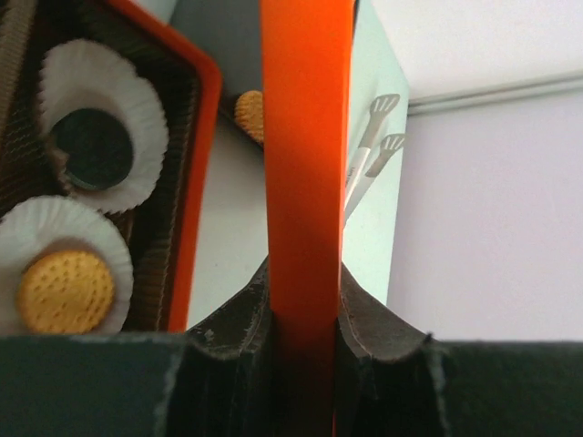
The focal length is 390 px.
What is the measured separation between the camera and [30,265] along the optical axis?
20.8 centimetres

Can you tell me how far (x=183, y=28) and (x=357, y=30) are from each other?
1.204ft

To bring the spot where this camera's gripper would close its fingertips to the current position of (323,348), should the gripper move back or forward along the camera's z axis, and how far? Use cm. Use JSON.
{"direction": "back", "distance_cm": 5.3}

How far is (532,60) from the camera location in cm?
67.0

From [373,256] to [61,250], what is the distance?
0.482 meters

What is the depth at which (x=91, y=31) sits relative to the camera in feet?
0.719

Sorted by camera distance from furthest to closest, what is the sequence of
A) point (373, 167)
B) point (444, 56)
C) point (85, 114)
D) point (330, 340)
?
point (444, 56) → point (373, 167) → point (85, 114) → point (330, 340)

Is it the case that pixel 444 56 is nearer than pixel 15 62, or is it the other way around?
pixel 15 62

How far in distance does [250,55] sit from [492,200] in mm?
528

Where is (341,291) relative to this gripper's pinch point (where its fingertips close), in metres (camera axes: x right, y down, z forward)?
(0.008, 0.002, -0.048)

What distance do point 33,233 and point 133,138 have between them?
8.1 centimetres

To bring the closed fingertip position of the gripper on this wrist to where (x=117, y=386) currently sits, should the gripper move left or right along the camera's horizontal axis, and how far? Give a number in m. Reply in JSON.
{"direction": "left", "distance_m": 0.019}

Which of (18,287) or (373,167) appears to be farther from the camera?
(373,167)

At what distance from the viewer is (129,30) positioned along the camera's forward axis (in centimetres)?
22.0

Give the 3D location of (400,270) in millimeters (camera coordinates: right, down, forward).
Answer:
(207, 99, 736)

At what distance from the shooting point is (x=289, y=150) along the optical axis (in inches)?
3.27

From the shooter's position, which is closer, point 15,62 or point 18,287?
point 15,62

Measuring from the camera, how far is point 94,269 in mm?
229

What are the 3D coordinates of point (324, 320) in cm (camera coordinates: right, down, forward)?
(0.8, 2.4, 9.4)

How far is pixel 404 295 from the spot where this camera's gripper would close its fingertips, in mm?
614

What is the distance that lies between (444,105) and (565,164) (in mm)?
257

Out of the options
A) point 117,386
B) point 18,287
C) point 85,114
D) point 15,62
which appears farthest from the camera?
point 85,114

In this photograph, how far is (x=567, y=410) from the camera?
30mm

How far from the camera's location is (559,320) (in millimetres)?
576

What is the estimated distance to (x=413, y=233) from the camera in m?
0.751

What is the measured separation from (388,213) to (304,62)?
0.629m

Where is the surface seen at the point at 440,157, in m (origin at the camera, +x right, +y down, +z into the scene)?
(0.301, -0.122, 0.779)
